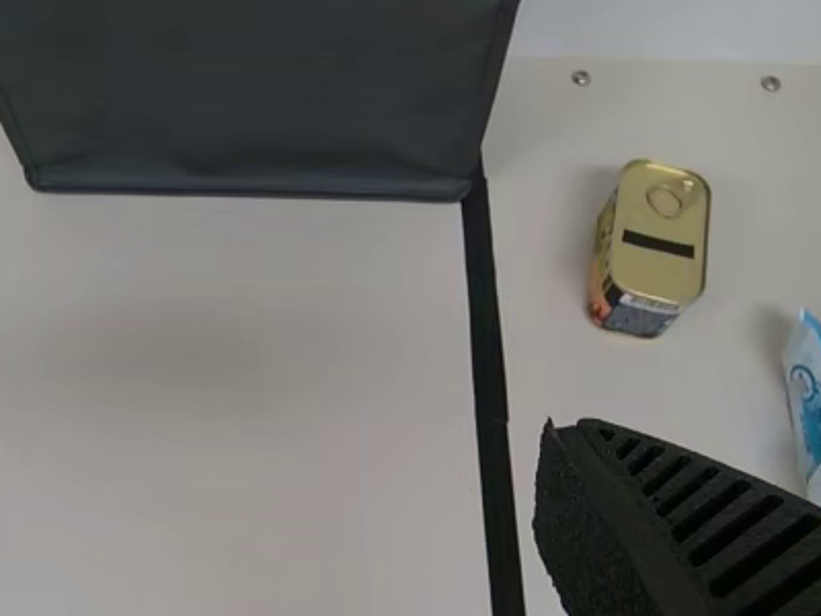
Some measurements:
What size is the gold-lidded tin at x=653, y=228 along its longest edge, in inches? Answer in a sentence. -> From one end to the other, the gold-lidded tin at x=653, y=228 is roughly 4.2 in.
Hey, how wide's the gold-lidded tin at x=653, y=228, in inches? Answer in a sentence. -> Width-wise, the gold-lidded tin at x=653, y=228 comes in at 2.4 in.
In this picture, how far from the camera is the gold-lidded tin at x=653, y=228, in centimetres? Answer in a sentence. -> The depth of the gold-lidded tin at x=653, y=228 is 47.5 cm.
